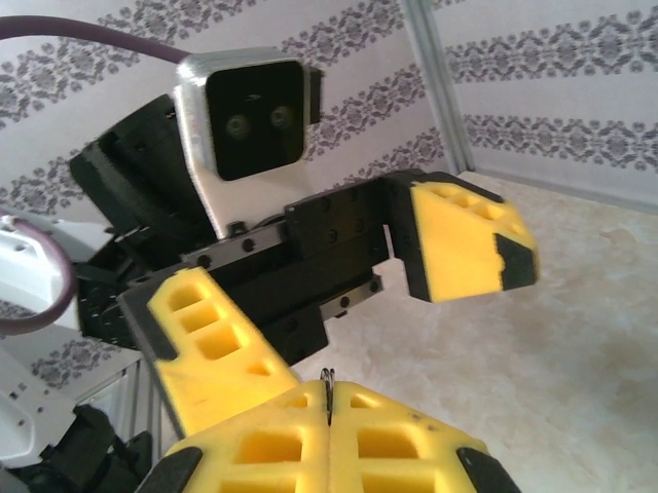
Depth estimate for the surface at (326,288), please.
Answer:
The depth is 0.189 m.
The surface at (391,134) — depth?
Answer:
Looks like 0.809 m.
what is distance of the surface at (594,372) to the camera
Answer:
That's 0.382 m.
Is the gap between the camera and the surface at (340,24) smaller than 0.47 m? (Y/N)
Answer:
N
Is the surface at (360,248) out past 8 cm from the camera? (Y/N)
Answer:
Y
